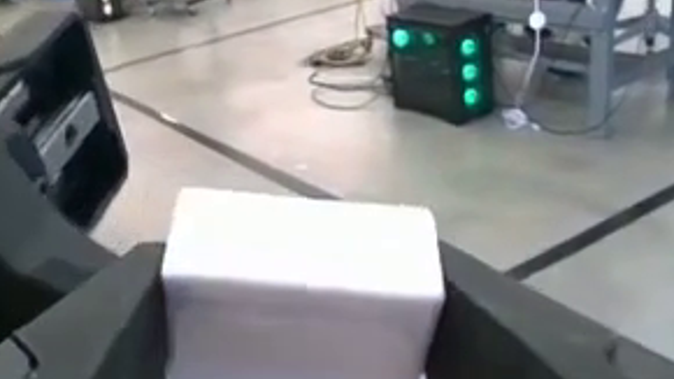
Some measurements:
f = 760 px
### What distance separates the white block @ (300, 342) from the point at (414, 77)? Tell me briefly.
Looks like 12.4 ft.

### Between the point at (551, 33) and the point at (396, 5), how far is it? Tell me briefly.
About 2.6 ft.

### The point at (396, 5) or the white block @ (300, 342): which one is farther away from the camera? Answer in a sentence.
That's the point at (396, 5).

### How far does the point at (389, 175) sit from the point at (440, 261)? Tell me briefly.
10.4 ft or so.

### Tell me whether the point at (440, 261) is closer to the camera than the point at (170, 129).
Yes.

